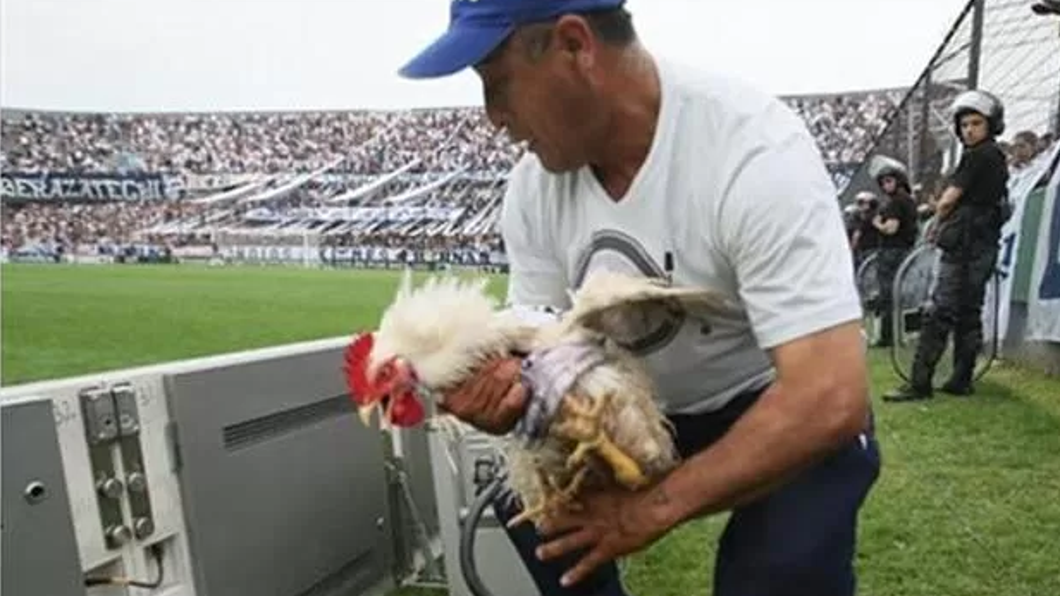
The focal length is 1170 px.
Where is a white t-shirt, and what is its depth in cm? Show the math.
Location: (697, 235)
Opposite edges: (505, 217), (849, 252)
Span in pixels = sqrt((849 - 505)^2 + (252 - 217)^2) = 346 px
Physical span: about 51.4 cm
Depth = focal length * physical span / span in pixels = 1170 * 51.4 / 346 = 173.8 cm
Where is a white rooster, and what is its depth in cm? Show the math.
Location: (558, 376)
Opposite edges: (351, 345), (658, 407)
Span in pixels = sqrt((658 - 351)^2 + (407 - 345)^2) = 313 px
Physical span: about 42.5 cm
Depth = focal length * physical span / span in pixels = 1170 * 42.5 / 313 = 158.9 cm
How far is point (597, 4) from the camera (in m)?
1.623
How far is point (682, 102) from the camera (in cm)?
176.1
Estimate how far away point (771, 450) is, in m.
1.593
